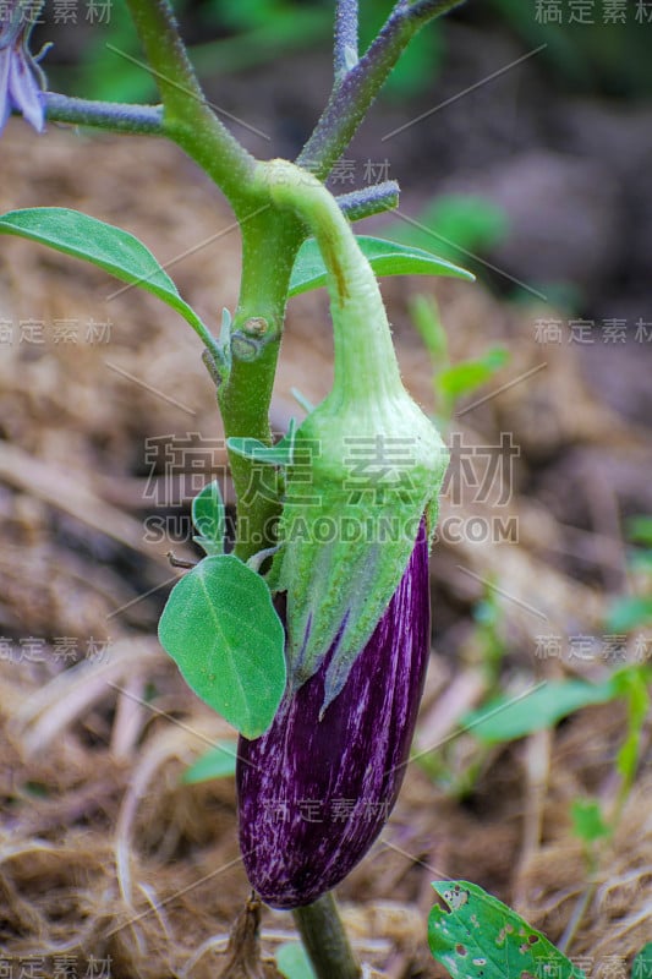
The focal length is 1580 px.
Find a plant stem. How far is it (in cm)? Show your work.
Location: (104, 114)
Edges: (45, 105), (162, 122)
Size in pixels = sqrt((162 - 45)^2 + (122 - 105)^2) = 118 px
Actual size ≈ 2.7 cm
Depth = focal length * actual size / size in pixels = 1580 * 2.7 / 118 = 36.2 cm
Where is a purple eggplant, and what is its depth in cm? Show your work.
Location: (335, 756)
Edges: (266, 900), (423, 521)
Size in pixels = sqrt((423 - 266)^2 + (900 - 521)^2) = 410 px
Actual size ≈ 10.6 cm
Depth = focal length * actual size / size in pixels = 1580 * 10.6 / 410 = 40.8 cm
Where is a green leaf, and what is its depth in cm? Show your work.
Location: (228, 640)
Edges: (201, 562), (257, 736)
Size in pixels = sqrt((257 - 201)^2 + (736 - 562)^2) = 183 px
Actual size ≈ 4.4 cm
Depth = focal length * actual size / size in pixels = 1580 * 4.4 / 183 = 38.0 cm
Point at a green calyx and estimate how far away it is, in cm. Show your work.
Location: (348, 461)
Edges: (311, 175), (326, 707)
Size in pixels = sqrt((326 - 311)^2 + (707 - 175)^2) = 532 px
Actual size ≈ 12.9 cm
Depth = focal length * actual size / size in pixels = 1580 * 12.9 / 532 = 38.3 cm
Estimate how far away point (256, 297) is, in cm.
38.7
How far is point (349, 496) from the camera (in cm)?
38.1
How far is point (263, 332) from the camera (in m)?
0.39
